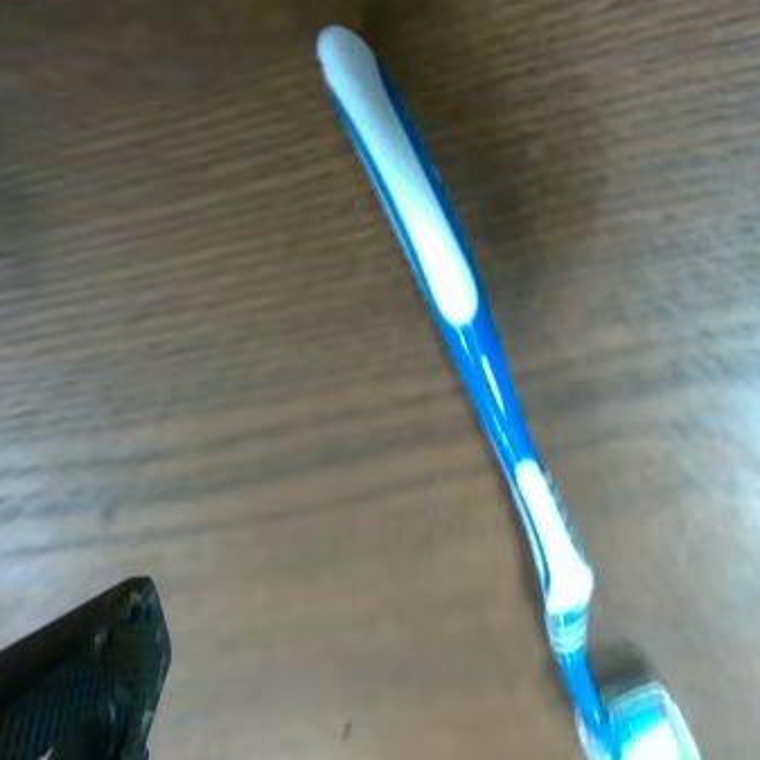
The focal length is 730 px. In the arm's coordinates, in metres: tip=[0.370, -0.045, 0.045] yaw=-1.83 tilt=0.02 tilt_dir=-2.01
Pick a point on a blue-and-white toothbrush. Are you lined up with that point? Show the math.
Blue-and-white toothbrush: at (634, 727)
Going straight down, the gripper lands at: (486, 435)
Offset right in the image ~ 0.035 m
Offset up in the image ~ -0.080 m
Image right, in the arm's axes = (cos(yaw), sin(yaw)) = (cos(-1.83), sin(-1.83)) = (-0.256, -0.967)
Image up, in the arm's axes = (-sin(yaw), cos(yaw)) = (0.967, -0.256)
Move = offset right * image right + offset up * image up = 0.035 * (-0.256, -0.967) + (-0.080) * (0.967, -0.256) = (-0.086, -0.013) m
Goal = tip + move = (0.370, -0.045) + (-0.086, -0.013) = (0.284, -0.058) m
Length of the move = sqrt((-0.086)**2 + (-0.013)**2) = 0.087 m
Lined up (within 0.02 m)? 0.087 >= 0.02, so no
